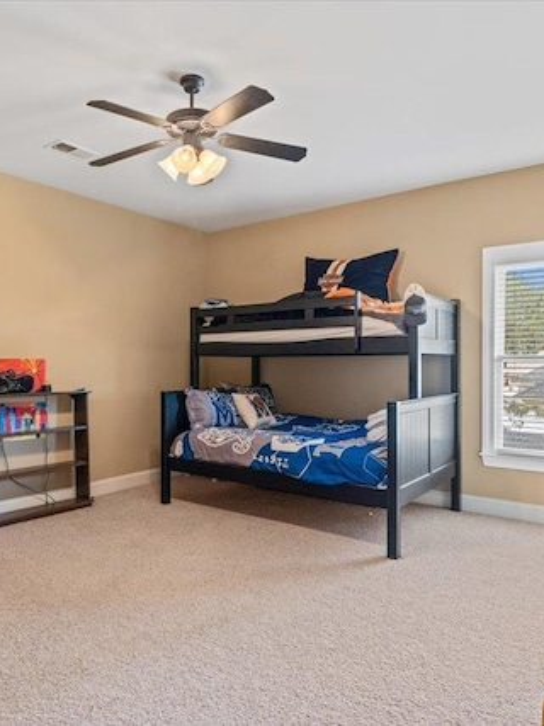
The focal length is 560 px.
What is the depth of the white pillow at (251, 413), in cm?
439.5
